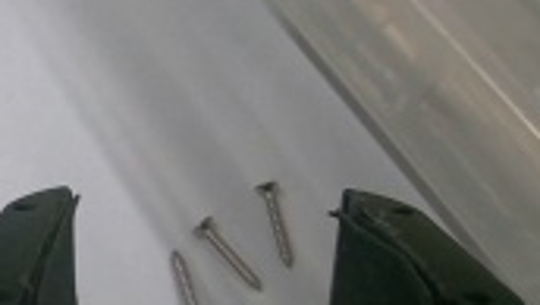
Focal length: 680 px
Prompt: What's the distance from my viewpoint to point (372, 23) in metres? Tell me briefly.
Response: Looks like 0.23 metres.

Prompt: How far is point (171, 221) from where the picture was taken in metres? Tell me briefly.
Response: It's about 0.19 metres away.

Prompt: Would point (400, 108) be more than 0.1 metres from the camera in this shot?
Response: yes

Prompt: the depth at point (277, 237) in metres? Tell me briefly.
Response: Approximately 0.19 metres.

